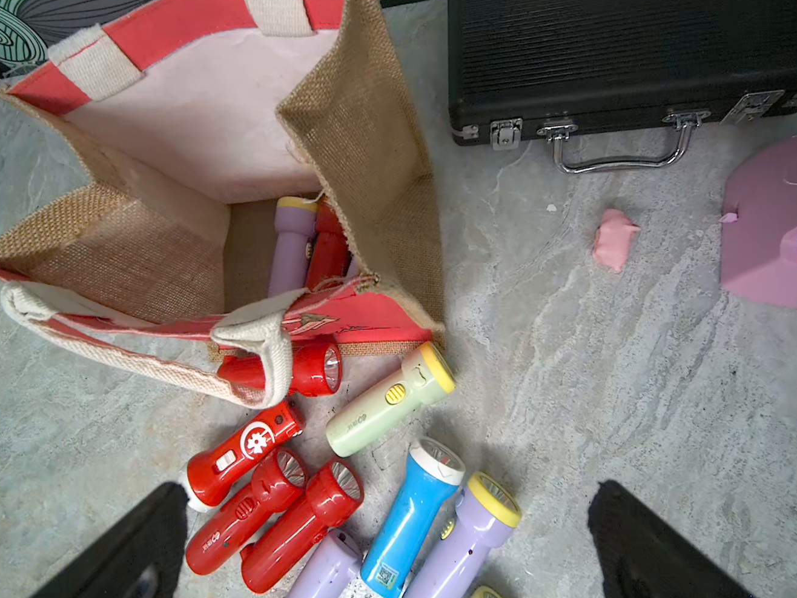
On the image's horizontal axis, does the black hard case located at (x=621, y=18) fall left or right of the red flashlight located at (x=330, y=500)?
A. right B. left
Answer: A
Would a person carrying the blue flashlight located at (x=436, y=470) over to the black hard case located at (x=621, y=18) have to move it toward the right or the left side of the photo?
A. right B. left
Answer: A
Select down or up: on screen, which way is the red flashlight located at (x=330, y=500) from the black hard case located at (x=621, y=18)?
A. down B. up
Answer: A
